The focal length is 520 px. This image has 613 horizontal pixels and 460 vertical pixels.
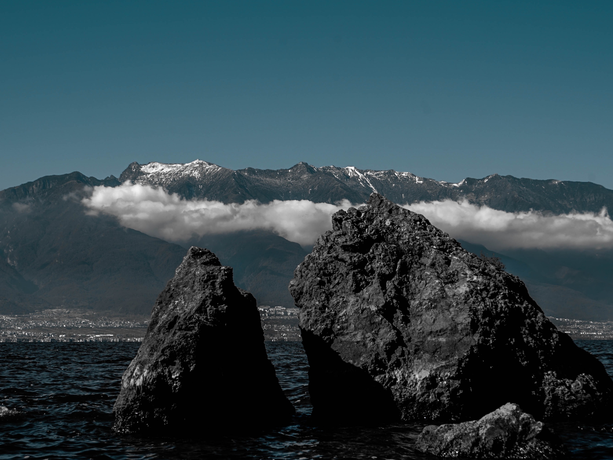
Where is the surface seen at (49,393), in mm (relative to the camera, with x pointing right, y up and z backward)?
(-11504, -7333, -22839)

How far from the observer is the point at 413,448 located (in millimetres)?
14890

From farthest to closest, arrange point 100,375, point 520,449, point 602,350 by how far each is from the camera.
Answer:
point 602,350 → point 100,375 → point 520,449

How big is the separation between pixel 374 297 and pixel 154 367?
890 cm

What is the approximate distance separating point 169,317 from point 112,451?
199 inches

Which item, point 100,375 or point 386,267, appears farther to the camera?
point 100,375

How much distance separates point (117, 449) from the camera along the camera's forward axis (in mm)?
14672

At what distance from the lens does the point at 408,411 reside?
18.5m

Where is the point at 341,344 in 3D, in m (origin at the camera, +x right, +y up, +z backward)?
(1.38, -4.48, -20.28)

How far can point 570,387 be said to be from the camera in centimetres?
1869

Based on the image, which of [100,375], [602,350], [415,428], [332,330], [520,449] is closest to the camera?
[520,449]

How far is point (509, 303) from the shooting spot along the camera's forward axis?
764 inches

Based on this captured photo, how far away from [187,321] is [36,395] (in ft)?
32.4

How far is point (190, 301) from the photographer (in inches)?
735

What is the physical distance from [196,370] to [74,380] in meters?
13.6

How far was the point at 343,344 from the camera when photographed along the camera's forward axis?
20.2 m

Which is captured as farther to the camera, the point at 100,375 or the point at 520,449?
the point at 100,375

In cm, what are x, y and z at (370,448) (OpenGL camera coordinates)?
(186, -632, -1506)

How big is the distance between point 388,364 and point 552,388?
227 inches

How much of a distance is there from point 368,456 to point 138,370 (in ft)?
26.7

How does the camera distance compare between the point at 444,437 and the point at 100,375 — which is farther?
the point at 100,375

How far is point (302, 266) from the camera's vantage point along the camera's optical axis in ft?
76.4

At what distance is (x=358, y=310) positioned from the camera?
20.7 metres
